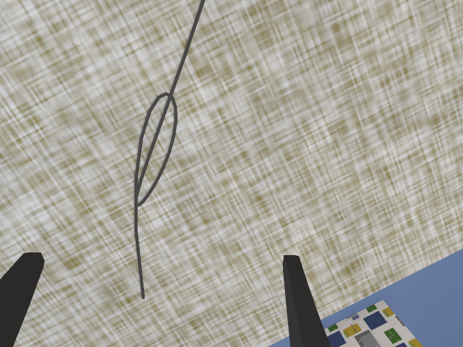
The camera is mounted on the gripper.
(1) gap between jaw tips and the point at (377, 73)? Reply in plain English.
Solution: Distance is 34.9 centimeters.
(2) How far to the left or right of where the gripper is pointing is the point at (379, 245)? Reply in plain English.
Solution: Roughly 19.8 centimeters to the right.
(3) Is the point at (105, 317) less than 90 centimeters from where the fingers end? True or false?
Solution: true
